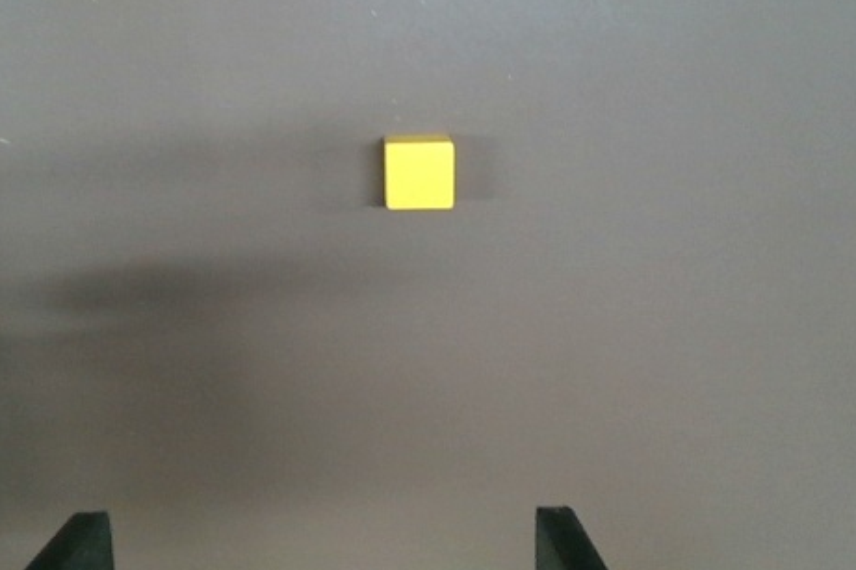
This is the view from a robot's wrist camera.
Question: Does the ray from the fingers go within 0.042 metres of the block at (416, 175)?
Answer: No

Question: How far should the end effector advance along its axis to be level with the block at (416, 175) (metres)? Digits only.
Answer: 0.396

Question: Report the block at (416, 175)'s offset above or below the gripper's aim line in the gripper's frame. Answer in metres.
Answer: up 0.078

